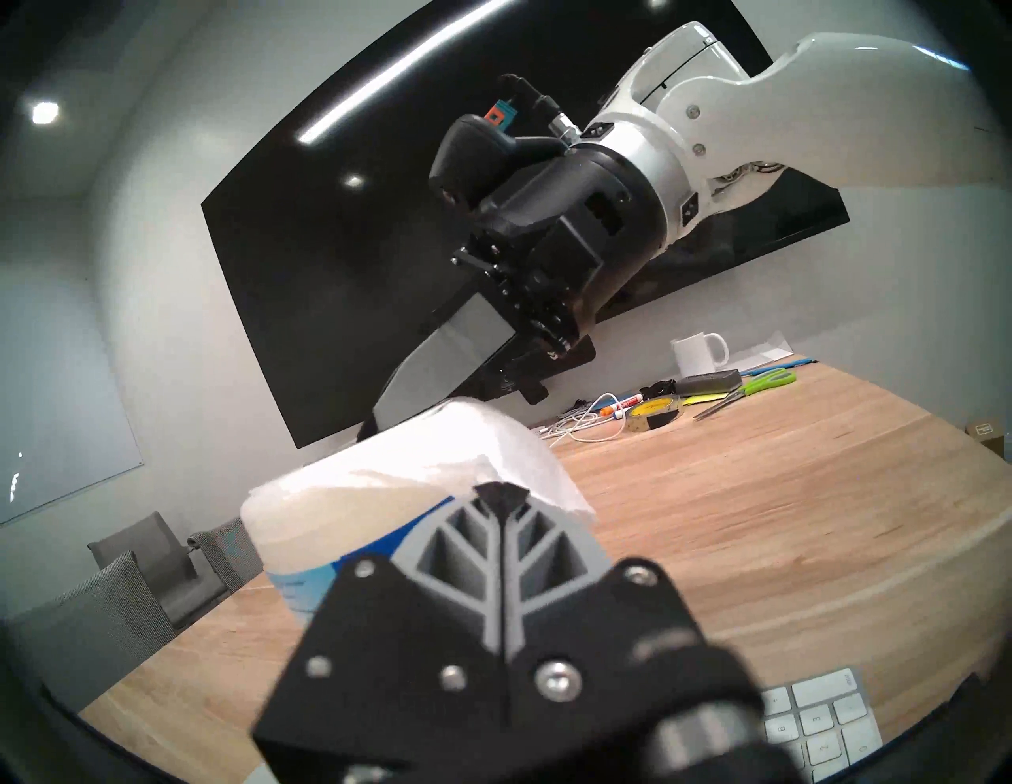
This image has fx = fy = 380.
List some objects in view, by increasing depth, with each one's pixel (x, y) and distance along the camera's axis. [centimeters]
white wipes container: [302, 524], 12.2 cm
green scissors: [773, 379], 61.5 cm
yellow tape roll: [655, 413], 67.7 cm
gray office chair: [229, 548], 77.5 cm
white mug: [694, 356], 83.9 cm
white cable: [587, 418], 92.6 cm
large black television: [333, 251], 103.9 cm
gray office chair: [186, 588], 170.5 cm

